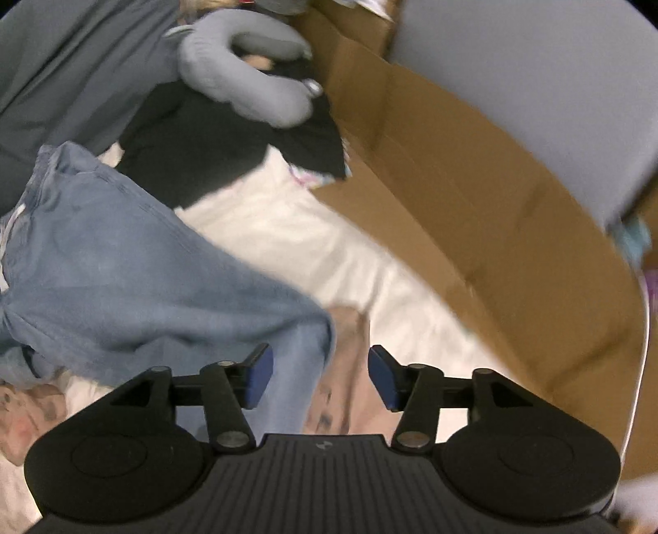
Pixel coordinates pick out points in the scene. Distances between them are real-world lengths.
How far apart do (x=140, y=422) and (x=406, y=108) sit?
512mm

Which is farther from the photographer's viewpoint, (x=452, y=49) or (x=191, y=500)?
(x=452, y=49)

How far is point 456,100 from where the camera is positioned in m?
0.35

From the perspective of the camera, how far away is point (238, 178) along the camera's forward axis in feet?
1.35

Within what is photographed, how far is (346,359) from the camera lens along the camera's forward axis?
32.1cm

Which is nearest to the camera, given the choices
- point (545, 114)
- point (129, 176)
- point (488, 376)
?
point (488, 376)

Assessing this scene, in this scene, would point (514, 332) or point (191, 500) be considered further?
point (514, 332)

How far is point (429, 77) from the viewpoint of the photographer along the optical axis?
0.39m

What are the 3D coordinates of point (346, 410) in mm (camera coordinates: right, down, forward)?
(17, 133, 292)

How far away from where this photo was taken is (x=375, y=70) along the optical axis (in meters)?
0.43

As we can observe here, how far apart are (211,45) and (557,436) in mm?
550

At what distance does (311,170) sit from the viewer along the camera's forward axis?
0.47 meters

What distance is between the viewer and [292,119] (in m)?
0.46

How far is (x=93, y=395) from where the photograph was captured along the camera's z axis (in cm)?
24.5

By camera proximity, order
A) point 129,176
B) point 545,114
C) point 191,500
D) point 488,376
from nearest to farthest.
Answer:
point 191,500 < point 488,376 < point 545,114 < point 129,176

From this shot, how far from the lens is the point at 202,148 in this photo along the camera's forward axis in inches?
14.94

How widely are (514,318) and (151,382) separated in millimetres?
457

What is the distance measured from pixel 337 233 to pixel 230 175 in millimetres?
174

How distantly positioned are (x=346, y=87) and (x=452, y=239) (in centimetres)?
34.7

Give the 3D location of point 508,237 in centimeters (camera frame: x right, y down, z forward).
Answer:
(24.9, -5.9, 37.1)

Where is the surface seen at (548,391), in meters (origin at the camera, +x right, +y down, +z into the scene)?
(0.325, 0.166, 0.346)

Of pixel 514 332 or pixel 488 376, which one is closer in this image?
pixel 488 376

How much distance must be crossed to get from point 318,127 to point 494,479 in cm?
55.7
